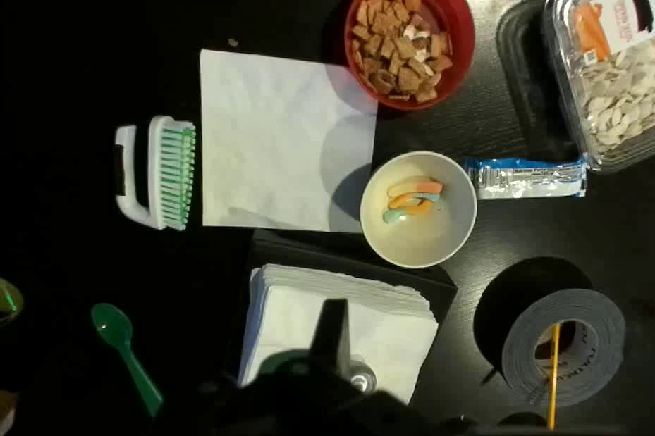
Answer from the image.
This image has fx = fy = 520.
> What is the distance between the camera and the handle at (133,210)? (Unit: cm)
48.7 cm
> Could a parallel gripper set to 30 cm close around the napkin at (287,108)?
yes
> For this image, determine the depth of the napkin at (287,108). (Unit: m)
0.505 m
